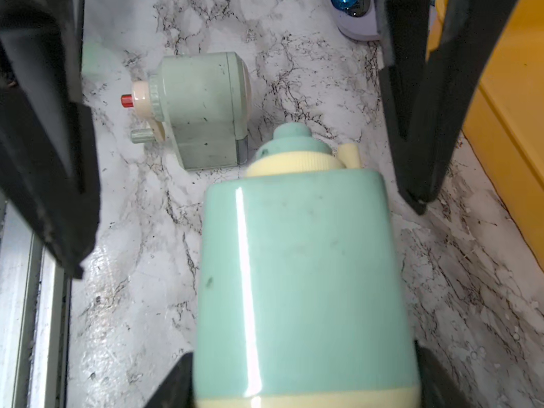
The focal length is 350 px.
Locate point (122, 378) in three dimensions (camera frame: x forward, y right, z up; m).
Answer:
(0.246, -0.097, -0.107)

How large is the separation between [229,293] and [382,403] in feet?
0.13

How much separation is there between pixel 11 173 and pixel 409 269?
0.28 meters

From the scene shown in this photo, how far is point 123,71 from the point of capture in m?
0.38

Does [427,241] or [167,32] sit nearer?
[427,241]

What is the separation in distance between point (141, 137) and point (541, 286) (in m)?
0.37

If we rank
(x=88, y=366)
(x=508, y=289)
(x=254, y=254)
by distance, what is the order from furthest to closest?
(x=508, y=289) → (x=88, y=366) → (x=254, y=254)

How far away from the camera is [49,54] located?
0.10m

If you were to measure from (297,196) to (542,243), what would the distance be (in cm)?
28.6

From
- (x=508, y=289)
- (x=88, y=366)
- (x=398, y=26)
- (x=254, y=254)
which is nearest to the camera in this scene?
(x=254, y=254)

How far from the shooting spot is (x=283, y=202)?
0.288 ft

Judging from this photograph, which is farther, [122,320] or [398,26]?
[122,320]

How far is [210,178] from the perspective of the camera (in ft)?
1.05

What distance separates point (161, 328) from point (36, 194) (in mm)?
194

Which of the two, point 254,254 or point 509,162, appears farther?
point 509,162

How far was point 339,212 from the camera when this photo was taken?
0.09 meters

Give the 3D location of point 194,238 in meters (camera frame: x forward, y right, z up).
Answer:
(0.293, -0.062, -0.025)

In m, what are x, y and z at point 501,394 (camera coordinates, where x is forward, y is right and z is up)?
(0.248, 0.168, -0.129)

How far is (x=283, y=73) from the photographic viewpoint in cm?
38.6

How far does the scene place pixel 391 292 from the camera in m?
0.08

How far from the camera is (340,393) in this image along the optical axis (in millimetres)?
74

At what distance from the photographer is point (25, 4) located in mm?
91

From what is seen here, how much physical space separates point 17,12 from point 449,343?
302mm
